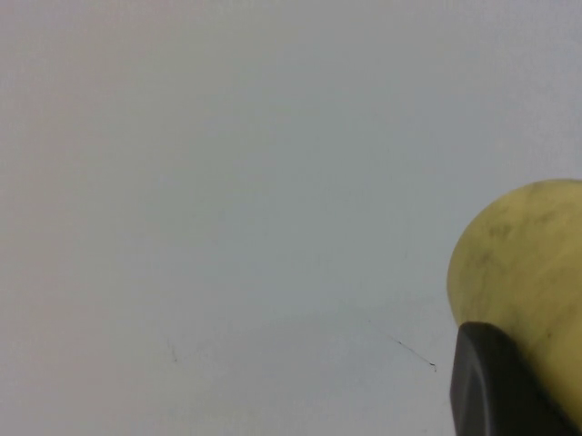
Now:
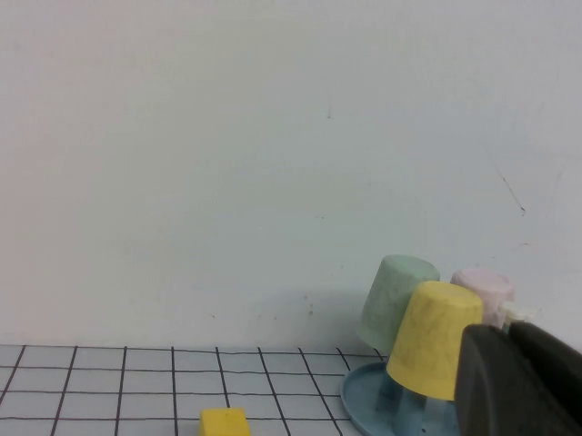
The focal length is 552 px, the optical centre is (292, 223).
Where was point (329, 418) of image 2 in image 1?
out of view
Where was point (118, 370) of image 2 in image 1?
out of view
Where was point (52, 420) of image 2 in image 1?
out of view
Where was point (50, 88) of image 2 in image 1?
out of view
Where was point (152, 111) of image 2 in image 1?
out of view
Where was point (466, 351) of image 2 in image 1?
on the gripper
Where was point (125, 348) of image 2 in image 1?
out of view
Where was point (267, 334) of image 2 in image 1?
out of view
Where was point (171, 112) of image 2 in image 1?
out of view
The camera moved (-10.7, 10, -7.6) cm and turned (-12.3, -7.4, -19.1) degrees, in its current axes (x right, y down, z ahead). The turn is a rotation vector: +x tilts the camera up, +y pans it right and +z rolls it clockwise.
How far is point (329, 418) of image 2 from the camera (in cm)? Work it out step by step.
Same point in image 1: out of view, so can't triangulate
Depth ≈ 51.1 cm
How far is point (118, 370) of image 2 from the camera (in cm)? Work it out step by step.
Same point in image 1: out of view, so can't triangulate
Depth ≈ 52.9 cm
